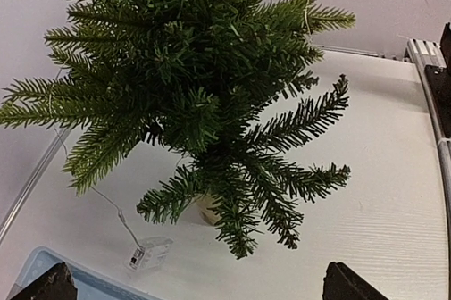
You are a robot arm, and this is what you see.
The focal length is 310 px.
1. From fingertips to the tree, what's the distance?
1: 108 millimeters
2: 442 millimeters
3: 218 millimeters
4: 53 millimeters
1
